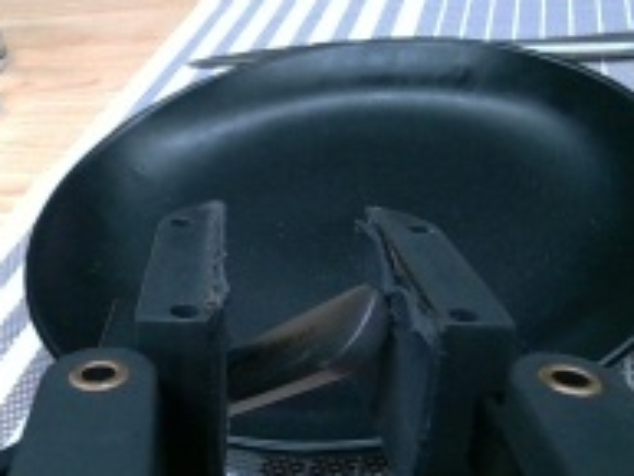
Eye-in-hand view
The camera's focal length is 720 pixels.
Operator: I'd like the distance from the camera to the surface at (70,123). [cm] Number only.
Robot: 36.6
Operator: Please identify which of the surface at (11,21) and the surface at (359,116) is nearest the camera.
Robot: surface at (359,116)
Operator: how far away is the surface at (596,146) from the camera in this shot
[cm] Number only.
Robot: 24.7
Operator: If I'm looking through this camera, how far away is the surface at (126,73)? [cm] Number only.
Robot: 40.5
Operator: Is the gap between the camera and the surface at (497,182) smaller than 58 cm? Answer yes or no.
Robot: Yes
Operator: dist the surface at (31,218) to the surface at (596,146)? [cm] Number only.
Robot: 22.4
Operator: depth of the surface at (31,218)
[cm] Number only.
Robot: 30.0
